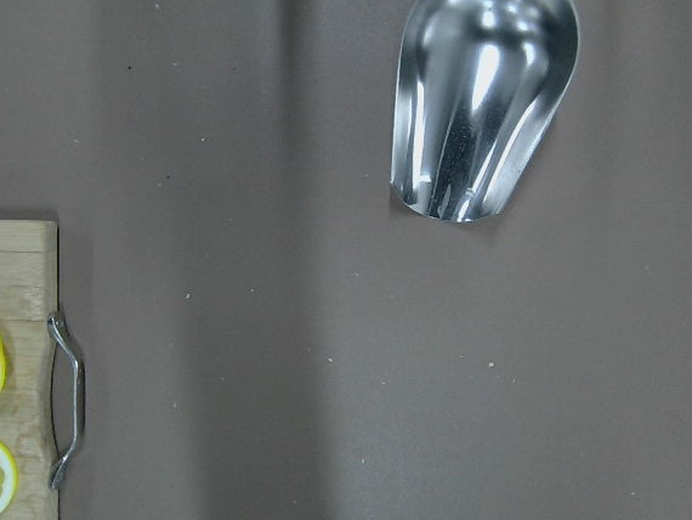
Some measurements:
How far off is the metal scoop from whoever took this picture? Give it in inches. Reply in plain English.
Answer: The distance between the lens and the metal scoop is 12.9 inches.
